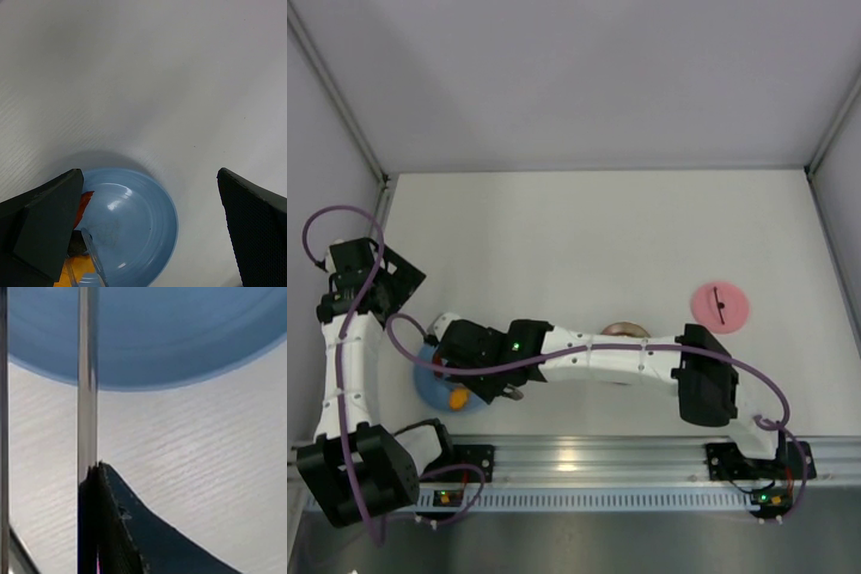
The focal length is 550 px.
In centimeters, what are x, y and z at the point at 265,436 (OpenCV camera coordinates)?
(5.5, 0.2, 26.6)

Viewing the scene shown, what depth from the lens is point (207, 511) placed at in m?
0.28

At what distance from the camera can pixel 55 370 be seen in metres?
0.22

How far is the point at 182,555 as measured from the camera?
0.294 feet

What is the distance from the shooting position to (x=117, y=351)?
236 mm

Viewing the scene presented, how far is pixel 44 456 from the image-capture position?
263mm

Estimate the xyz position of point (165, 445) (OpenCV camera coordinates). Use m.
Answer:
(0.009, 0.007, 0.265)

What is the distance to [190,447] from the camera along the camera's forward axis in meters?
0.27

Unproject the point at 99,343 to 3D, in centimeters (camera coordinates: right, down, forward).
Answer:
(-1.9, -3.7, 23.6)

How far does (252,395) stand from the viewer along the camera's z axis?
0.26m

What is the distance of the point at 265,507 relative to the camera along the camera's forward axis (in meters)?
0.28

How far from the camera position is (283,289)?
0.23 metres

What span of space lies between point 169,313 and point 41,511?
4.51 inches

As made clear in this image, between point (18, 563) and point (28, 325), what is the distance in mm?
125
